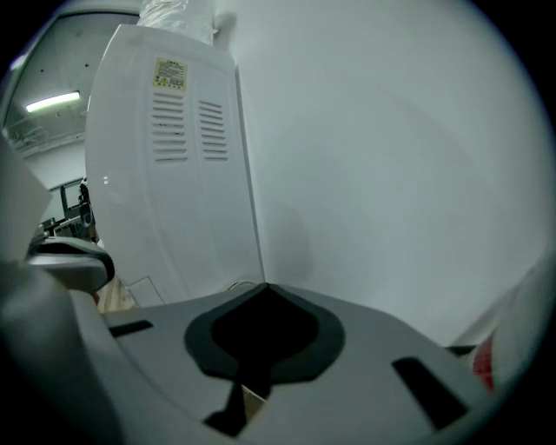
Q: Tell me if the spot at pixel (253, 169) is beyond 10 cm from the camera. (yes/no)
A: Yes
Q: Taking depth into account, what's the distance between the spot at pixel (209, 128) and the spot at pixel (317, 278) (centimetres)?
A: The distance is about 35.3 cm.
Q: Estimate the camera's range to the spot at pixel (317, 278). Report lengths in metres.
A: Maybe 0.247 m.
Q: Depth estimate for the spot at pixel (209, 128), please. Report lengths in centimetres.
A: About 19.3 cm from the camera.
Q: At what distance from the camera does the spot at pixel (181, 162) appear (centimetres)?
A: It's 16.6 cm away.
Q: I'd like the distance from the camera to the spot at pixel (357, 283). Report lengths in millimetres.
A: Somewhere near 200 mm.
